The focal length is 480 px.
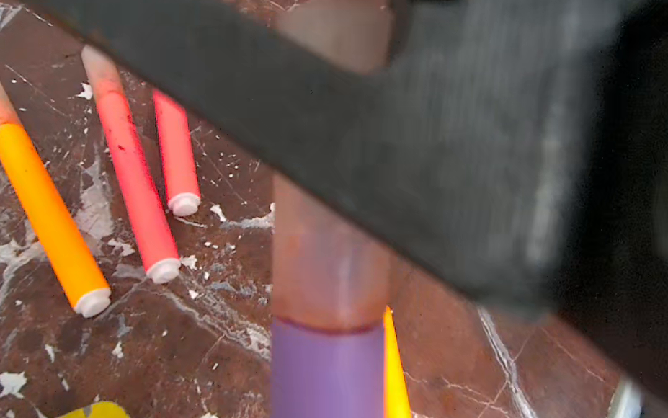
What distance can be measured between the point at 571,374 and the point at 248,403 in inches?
6.42

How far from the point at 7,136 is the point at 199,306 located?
121mm

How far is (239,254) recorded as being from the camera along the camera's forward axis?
24.4 centimetres

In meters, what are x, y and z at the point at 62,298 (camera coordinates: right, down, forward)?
(-0.122, 0.037, 0.218)

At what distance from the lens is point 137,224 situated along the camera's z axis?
0.228m

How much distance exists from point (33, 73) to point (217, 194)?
0.400ft

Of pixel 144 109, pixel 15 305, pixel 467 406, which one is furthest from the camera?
pixel 144 109

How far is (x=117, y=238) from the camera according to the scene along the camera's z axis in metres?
0.234

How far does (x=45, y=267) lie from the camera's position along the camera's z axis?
0.727ft

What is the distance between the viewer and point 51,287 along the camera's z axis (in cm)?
21.8

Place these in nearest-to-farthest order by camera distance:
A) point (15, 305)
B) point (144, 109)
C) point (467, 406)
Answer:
point (15, 305) → point (467, 406) → point (144, 109)

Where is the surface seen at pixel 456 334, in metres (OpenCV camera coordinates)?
(0.062, 0.059, 0.251)

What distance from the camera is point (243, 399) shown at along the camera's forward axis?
0.712 ft

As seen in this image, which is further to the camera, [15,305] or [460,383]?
[460,383]

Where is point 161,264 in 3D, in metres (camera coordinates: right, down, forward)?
(-0.078, 0.023, 0.221)

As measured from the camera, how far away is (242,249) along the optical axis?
0.805 feet

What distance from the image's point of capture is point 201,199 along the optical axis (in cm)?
25.1

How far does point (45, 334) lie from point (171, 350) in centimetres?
5.4

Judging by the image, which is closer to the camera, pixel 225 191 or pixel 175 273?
pixel 175 273

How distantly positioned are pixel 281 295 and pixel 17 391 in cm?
19.1

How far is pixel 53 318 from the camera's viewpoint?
21.4cm

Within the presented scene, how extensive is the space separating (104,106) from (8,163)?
0.167ft
